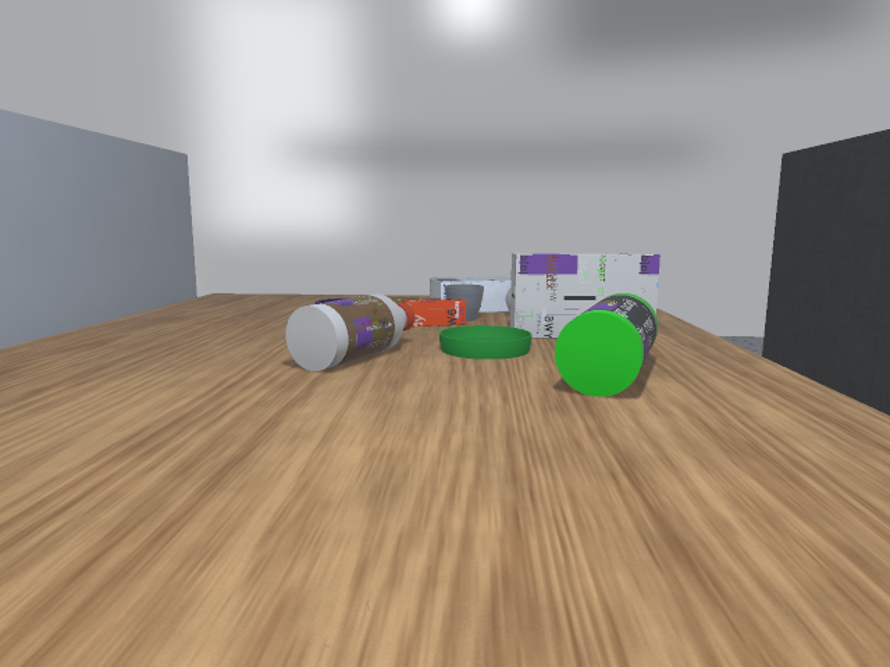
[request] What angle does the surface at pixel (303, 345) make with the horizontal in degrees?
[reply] 90
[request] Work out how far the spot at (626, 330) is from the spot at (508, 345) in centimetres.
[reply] 15.4
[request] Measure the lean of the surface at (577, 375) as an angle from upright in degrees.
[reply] 0
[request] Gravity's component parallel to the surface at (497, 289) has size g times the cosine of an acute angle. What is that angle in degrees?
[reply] 0
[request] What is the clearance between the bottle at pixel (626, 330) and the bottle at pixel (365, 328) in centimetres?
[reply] 16.8
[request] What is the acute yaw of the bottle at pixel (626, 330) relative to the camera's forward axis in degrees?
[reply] 24
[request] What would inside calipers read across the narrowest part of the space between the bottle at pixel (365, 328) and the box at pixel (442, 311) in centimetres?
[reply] 9.1
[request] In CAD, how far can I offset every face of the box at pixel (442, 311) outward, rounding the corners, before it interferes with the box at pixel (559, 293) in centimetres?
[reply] 7.1
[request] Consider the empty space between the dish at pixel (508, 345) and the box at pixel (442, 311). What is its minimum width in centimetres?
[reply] 10.4
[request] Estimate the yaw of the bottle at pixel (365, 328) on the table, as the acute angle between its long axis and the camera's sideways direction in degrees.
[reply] 61
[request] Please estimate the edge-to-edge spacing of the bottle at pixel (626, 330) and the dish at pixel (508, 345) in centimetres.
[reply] 5.5
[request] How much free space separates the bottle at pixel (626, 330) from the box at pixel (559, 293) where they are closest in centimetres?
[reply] 4.2
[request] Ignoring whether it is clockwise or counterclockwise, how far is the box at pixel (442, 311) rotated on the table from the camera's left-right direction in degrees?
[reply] 14
